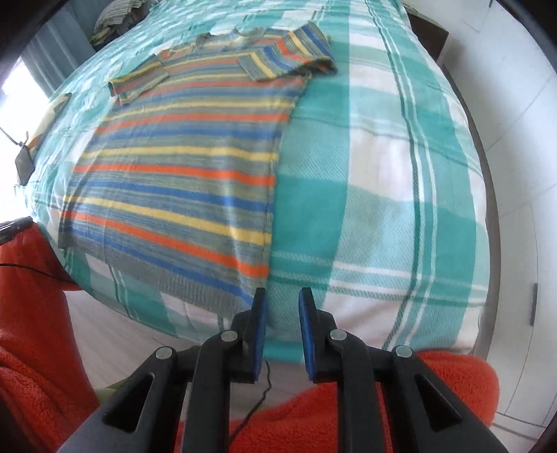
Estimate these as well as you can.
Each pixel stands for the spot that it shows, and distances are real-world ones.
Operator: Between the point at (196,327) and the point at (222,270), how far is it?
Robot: 9.9 cm
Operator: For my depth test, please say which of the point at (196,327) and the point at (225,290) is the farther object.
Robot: The point at (196,327)
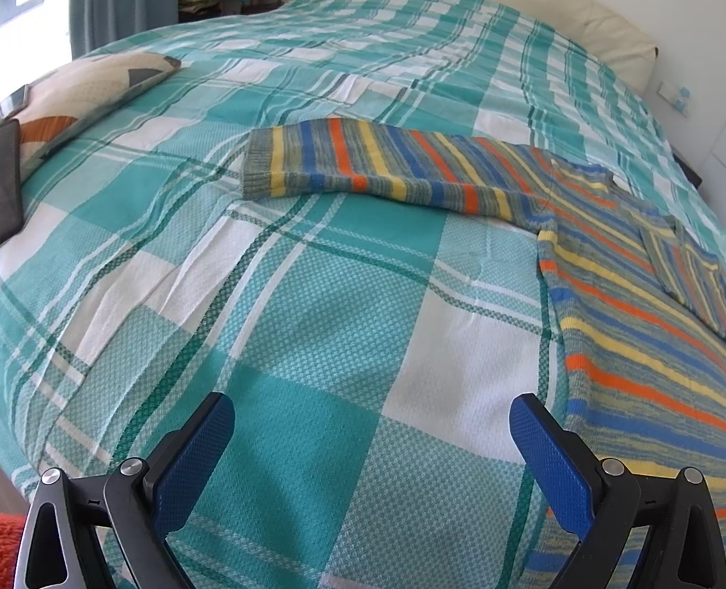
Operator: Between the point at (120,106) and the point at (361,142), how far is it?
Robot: 34.1 cm
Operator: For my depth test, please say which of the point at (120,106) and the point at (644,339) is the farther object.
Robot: The point at (120,106)
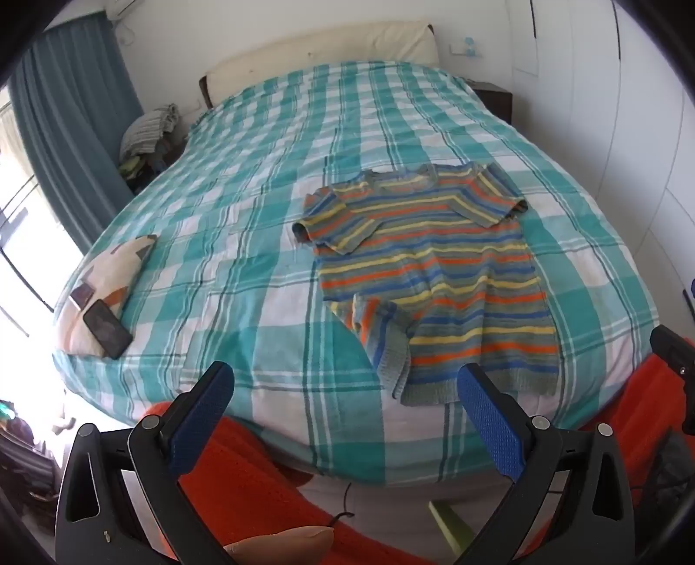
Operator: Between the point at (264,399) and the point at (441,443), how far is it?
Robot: 23.5 cm
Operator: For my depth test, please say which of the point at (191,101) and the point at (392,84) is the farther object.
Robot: The point at (191,101)
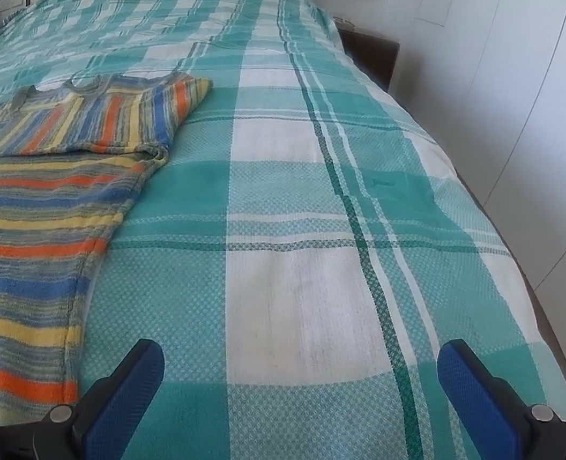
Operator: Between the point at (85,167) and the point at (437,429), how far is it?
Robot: 28.8 cm
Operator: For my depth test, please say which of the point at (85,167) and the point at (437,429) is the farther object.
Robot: The point at (85,167)
